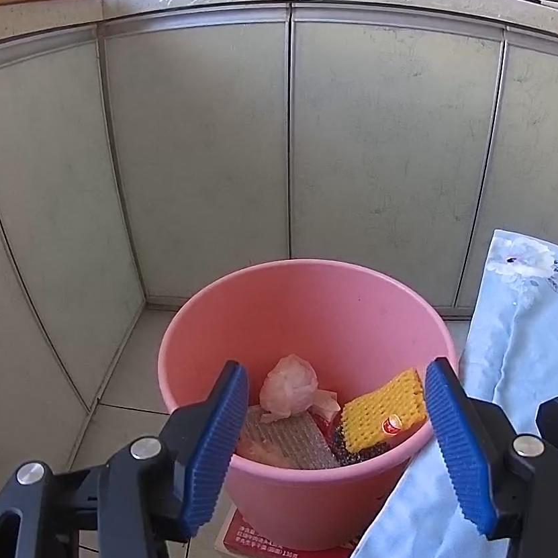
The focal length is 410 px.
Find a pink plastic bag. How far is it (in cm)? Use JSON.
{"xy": [291, 389], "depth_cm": 40.2}
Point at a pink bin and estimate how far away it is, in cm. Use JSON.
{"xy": [354, 322], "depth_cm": 40.8}
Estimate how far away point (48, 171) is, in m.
0.55
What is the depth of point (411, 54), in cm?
67.3
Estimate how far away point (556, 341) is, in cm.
32.7
